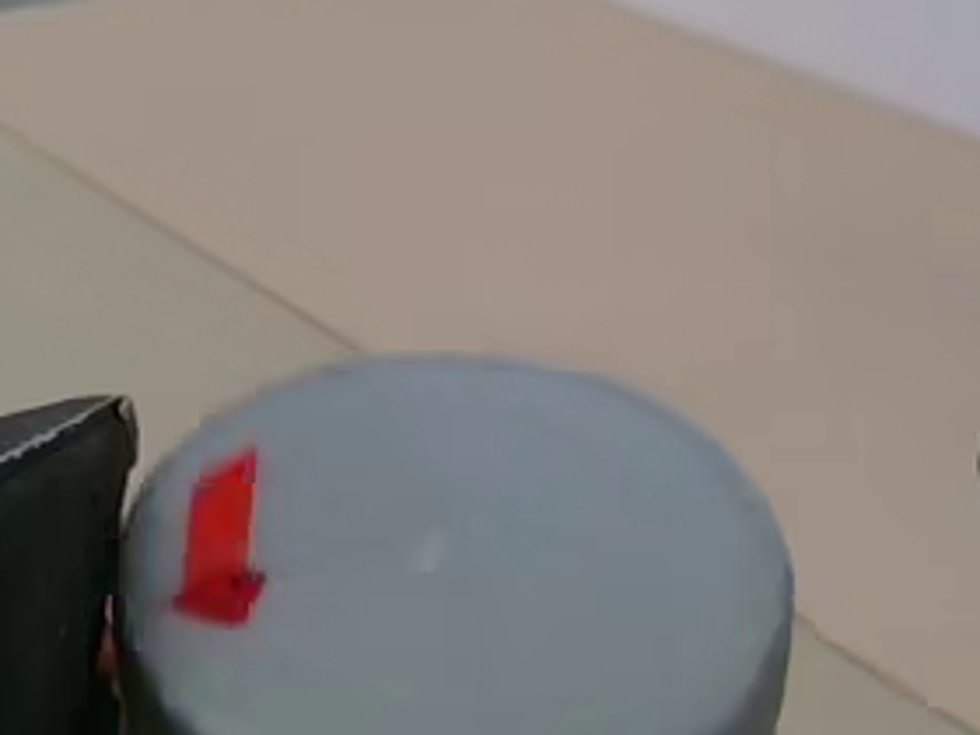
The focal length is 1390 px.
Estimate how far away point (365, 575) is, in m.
0.083
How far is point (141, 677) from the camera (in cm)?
7.9
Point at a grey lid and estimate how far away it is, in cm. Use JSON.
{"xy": [498, 680], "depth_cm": 7.6}
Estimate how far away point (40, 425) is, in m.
0.089
